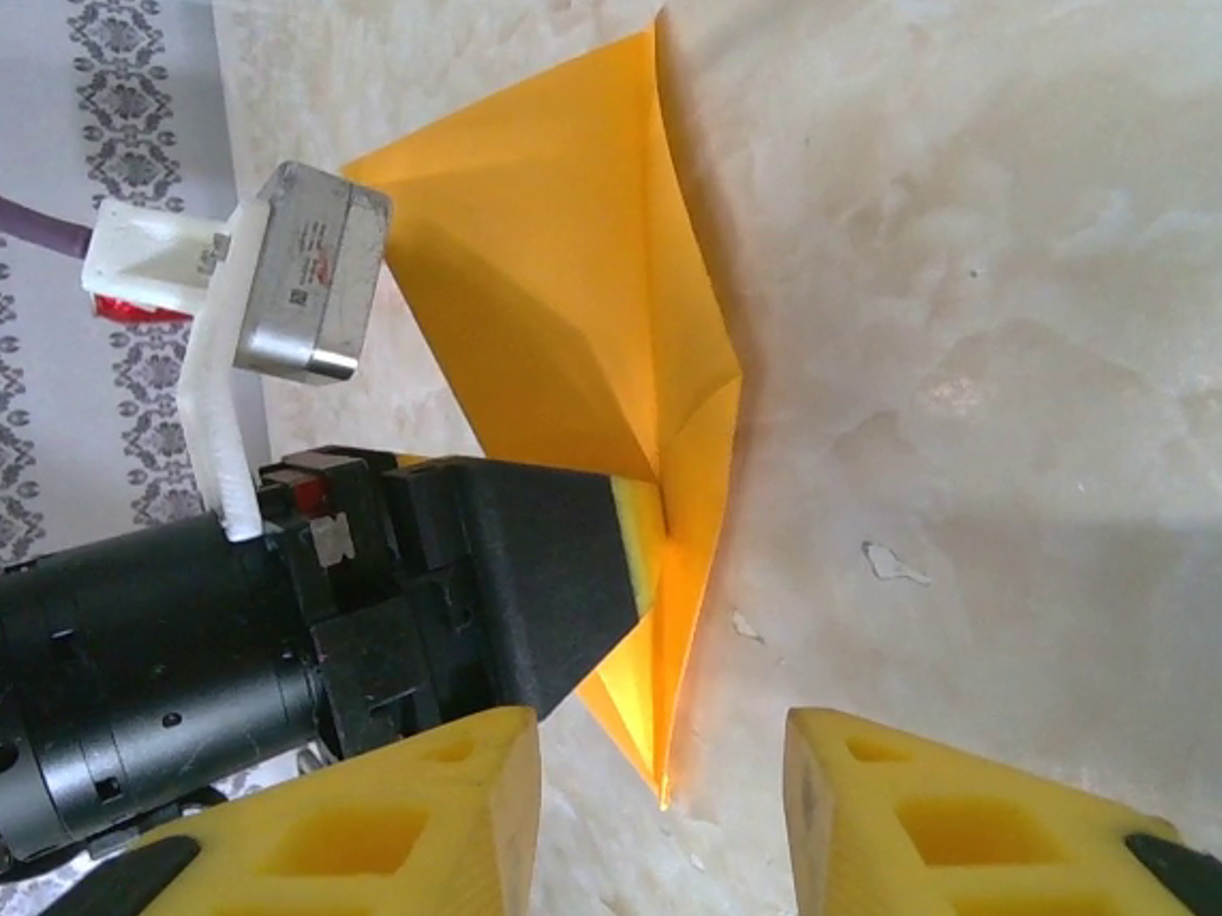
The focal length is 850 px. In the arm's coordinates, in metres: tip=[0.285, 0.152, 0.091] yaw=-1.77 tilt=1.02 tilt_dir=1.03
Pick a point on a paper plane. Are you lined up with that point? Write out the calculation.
Paper plane: pixel (572, 315)
Spot straight below the gripper: (1071, 601)
Gap right in the image ≈ -0.123 m
Gap up in the image ≈ 0.044 m
Image right, in the arm's axes = (cos(yaw), sin(yaw)) = (cos(-1.77), sin(-1.77)) = (-0.198, -0.980)
Image up, in the arm's axes = (-sin(yaw), cos(yaw)) = (0.980, -0.198)
Move = gap right × image right + gap up × image up = -0.123 × (-0.198, -0.980) + 0.044 × (0.980, -0.198) = (0.067, 0.112) m
New position = tip + move = (0.285, 0.152) + (0.067, 0.112) = (0.352, 0.264) m
Length of the move = √(0.067² + 0.112²) = 0.131 m
Lined up (within 0.02 m)? 0.131 ≥ 0.02, so no
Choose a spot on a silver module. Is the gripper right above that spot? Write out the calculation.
Silver module: pixel (300, 277)
Spot straight below the gripper: (1071, 601)
Gap right in the image ≈ -0.117 m
Gap up in the image ≈ 0.054 m
Image right, in the arm's axes = (cos(yaw), sin(yaw)) = (cos(-1.77), sin(-1.77)) = (-0.198, -0.980)
Image up, in the arm's axes = (-sin(yaw), cos(yaw)) = (0.980, -0.198)
Move = gap right × image right + gap up × image up = -0.117 × (-0.198, -0.980) + 0.054 × (0.980, -0.198) = (0.076, 0.104) m
New position = tip + move = (0.285, 0.152) + (0.076, 0.104) = (0.361, 0.256) m
Length of the move = √(0.076² + 0.104²) = 0.129 m
Lined up (within 0.02 m)? 0.129 ≥ 0.02, so no
